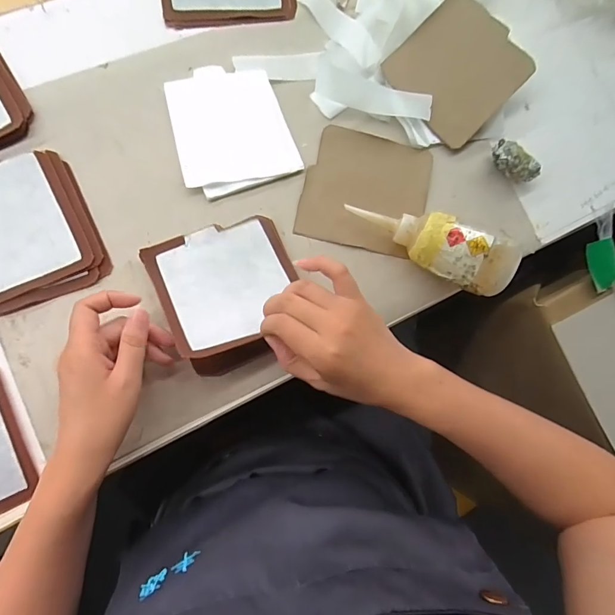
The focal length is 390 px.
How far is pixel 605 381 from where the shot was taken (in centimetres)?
45.2

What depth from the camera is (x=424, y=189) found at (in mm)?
430

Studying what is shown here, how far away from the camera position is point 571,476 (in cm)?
32.1

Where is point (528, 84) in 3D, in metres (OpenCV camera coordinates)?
(0.261, -0.263, 0.463)

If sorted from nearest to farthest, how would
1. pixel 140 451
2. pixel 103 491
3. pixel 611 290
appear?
1. pixel 140 451
2. pixel 611 290
3. pixel 103 491

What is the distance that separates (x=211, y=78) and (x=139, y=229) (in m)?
0.17

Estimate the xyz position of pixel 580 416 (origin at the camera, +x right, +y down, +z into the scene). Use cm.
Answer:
(32.2, 12.9, 46.2)

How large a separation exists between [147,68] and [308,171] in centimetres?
19.4

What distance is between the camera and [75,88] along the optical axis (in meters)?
0.39

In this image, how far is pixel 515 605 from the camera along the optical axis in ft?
0.72

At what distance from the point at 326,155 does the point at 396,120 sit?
0.09 metres

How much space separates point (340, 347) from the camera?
0.29 metres

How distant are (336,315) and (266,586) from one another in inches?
6.94

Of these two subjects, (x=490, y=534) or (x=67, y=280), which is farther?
(x=490, y=534)

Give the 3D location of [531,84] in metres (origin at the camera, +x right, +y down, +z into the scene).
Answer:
(0.265, -0.264, 0.465)

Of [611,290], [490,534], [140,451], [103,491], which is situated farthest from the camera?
[490,534]

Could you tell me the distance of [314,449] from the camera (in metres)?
0.46

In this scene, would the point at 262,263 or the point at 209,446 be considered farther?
the point at 209,446

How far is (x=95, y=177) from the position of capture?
384 mm

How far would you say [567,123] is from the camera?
1.513 ft

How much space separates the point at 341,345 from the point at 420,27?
1.230 ft

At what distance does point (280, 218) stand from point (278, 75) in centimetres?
15.3

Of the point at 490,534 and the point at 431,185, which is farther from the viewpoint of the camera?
the point at 490,534
